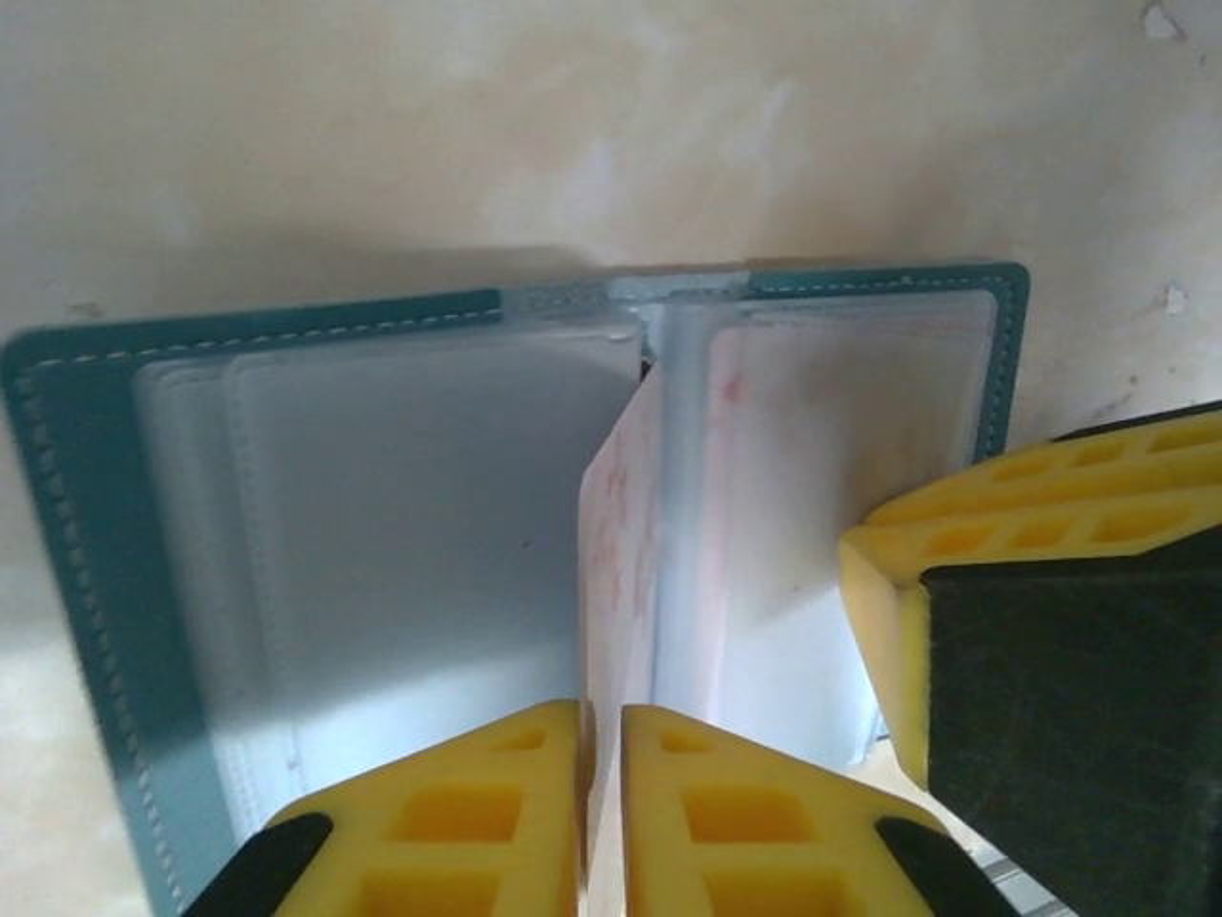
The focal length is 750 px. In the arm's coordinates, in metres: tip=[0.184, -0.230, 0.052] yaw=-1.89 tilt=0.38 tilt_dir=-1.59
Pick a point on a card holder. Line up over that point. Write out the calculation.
Card holder: pixel (316, 524)
Going straight down, the gripper lands at: (533, 611)
Error right in the image ~ -0.031 m
Error up in the image ~ 0.018 m
Image right, in the arm's axes = (cos(yaw), sin(yaw)) = (cos(-1.89), sin(-1.89)) = (-0.314, -0.949)
Image up, in the arm's axes = (-sin(yaw), cos(yaw)) = (0.949, -0.314)
Move = error right * image right + error up * image up = -0.031 * (-0.314, -0.949) + 0.018 * (0.949, -0.314) = (0.027, 0.024) m
New position = tip + move = (0.184, -0.230) + (0.027, 0.024) = (0.211, -0.206) m
Length of the move = sqrt(0.027**2 + 0.024**2) = 0.036 m
Lined up before moving (within 0.02 m)? 0.036 >= 0.02, so no
